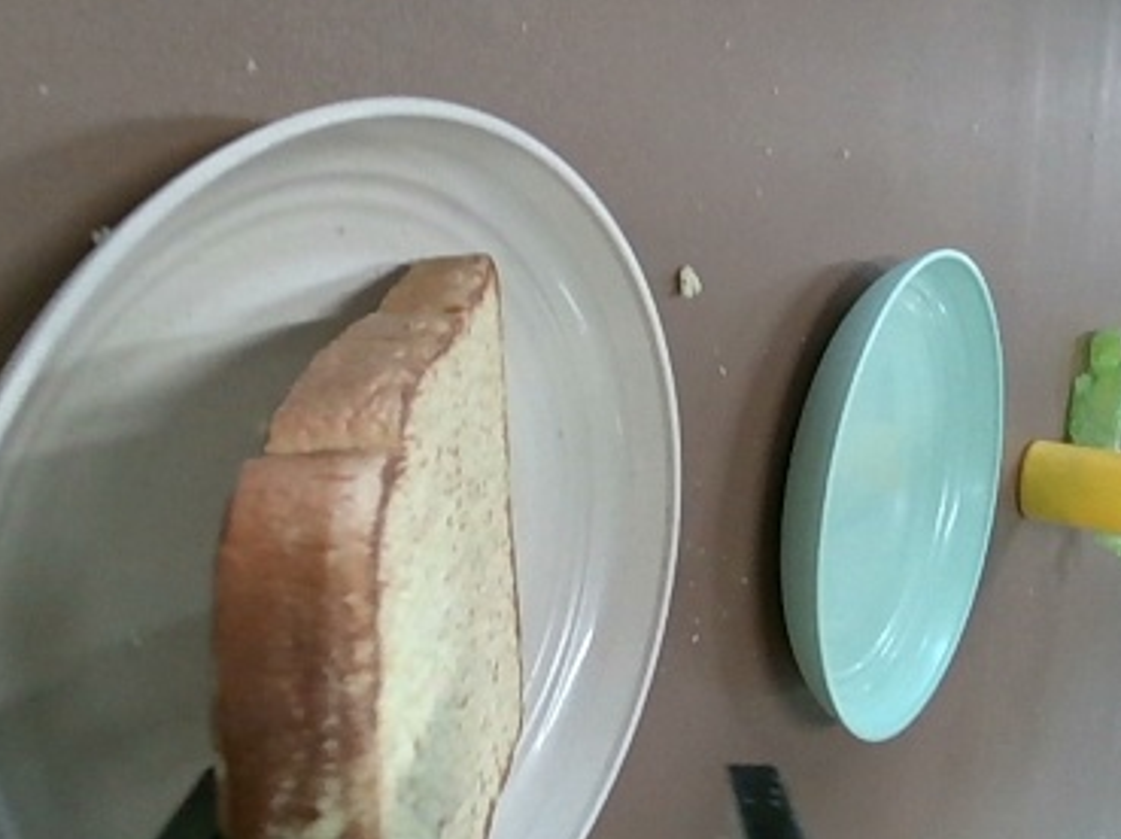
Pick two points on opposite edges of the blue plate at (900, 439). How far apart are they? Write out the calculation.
Actual span ≈ 19.3 cm
Edges: (852, 731), (931, 254)
Span in the image = √((931 − 852)² + (731 − 254)²) = 483 px
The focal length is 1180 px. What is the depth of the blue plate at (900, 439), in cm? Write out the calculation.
Depth = focal length × actual span ÷ span in the image = 1180 × 19.3 ÷ 483 = 47.2 cm
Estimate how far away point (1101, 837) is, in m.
1.08
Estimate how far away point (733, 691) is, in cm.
42.5
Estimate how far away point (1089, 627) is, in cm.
93.4
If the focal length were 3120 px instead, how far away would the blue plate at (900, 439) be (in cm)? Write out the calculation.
Depth = focal length × actual span ÷ span in the image = 3120 × 19.3 ÷ 483 = 124.7 cm
